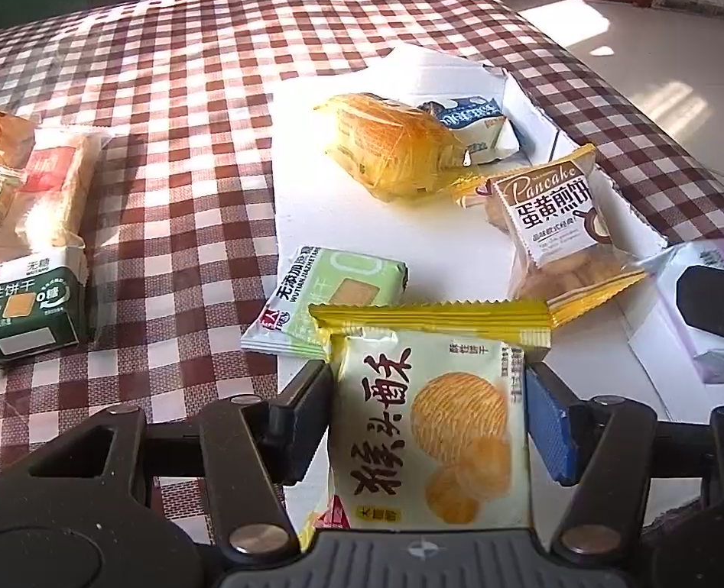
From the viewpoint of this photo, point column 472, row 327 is 14.9 cm away.
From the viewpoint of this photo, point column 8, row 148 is 31.3 cm away.
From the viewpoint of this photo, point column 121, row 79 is 41.8 cm away.
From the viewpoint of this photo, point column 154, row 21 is 48.9 cm away.
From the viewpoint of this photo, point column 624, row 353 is 24.6 cm away.
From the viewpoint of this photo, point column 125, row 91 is 40.4 cm away.
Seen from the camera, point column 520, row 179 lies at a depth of 25.6 cm.
